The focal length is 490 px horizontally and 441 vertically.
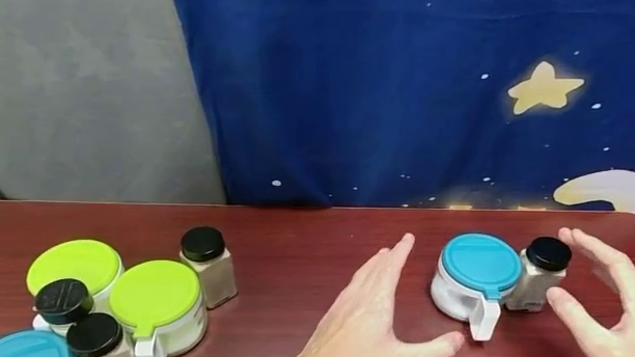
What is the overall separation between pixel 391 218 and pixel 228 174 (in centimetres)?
22.9

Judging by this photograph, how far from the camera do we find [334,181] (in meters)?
0.646

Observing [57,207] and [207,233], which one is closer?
[207,233]

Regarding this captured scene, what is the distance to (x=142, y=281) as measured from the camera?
473mm

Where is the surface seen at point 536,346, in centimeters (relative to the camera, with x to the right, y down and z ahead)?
(23.7, 20.1, 50.6)

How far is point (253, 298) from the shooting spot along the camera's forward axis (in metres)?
0.552

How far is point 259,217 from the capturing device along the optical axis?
66.1 cm

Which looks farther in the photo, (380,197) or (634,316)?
(380,197)

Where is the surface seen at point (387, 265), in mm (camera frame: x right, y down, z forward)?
(60, 83, 410)

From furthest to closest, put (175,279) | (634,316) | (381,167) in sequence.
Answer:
1. (381,167)
2. (175,279)
3. (634,316)

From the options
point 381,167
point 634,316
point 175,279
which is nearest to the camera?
point 634,316

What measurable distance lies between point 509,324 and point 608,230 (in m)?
0.256

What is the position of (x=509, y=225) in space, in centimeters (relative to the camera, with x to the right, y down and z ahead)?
(26.4, 7.2, 66.2)

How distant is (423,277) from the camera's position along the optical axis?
57.6cm

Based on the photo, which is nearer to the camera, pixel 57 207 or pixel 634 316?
pixel 634 316

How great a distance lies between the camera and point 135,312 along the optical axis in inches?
17.49

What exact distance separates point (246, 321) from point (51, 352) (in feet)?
0.620

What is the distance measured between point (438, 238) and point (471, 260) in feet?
0.429

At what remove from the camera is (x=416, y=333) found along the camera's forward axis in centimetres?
53.2

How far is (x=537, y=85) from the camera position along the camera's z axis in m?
0.539

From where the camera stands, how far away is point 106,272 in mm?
486

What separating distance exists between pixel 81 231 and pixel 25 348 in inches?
8.79

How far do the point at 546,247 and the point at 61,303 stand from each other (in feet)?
1.525
